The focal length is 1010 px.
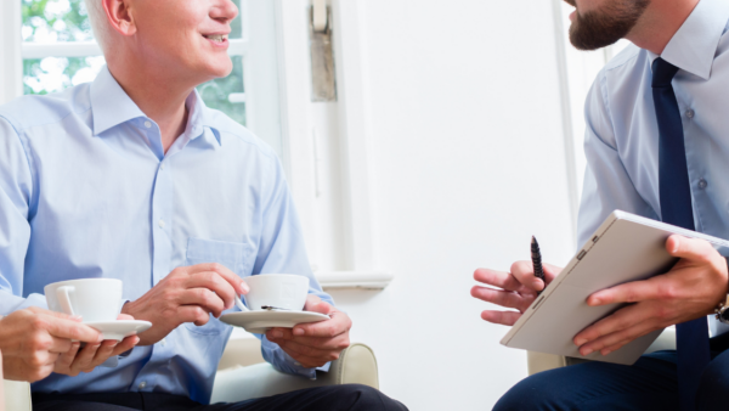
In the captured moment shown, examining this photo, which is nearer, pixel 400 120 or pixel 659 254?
pixel 659 254

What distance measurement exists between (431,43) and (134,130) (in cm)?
95

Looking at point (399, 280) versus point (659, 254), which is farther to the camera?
point (399, 280)

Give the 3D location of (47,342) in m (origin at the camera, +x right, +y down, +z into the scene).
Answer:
(-0.39, 0.17, 1.22)

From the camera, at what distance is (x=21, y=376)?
4.14 ft

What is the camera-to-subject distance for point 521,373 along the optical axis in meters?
2.44

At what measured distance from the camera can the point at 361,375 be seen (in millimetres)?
1691

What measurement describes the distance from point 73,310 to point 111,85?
679 mm

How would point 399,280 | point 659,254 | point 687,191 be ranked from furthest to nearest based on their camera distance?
point 399,280
point 687,191
point 659,254

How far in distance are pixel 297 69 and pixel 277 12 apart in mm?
167

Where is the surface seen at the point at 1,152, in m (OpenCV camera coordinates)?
(-0.62, -0.09, 1.70)

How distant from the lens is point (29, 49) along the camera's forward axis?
2.38m

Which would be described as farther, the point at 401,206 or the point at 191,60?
the point at 401,206

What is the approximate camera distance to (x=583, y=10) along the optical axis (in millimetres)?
1889

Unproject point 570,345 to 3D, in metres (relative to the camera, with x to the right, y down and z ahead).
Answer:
(0.33, 0.22, 1.65)

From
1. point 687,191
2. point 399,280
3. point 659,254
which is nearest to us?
point 659,254

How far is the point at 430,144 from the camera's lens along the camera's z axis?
2.48 m

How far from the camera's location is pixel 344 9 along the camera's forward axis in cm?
246

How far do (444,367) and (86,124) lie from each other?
1057 millimetres

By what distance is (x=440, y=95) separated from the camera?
2.50 m

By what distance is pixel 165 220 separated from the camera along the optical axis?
5.83 ft

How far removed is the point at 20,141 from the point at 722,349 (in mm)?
1234

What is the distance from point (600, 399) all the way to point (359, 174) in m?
0.94
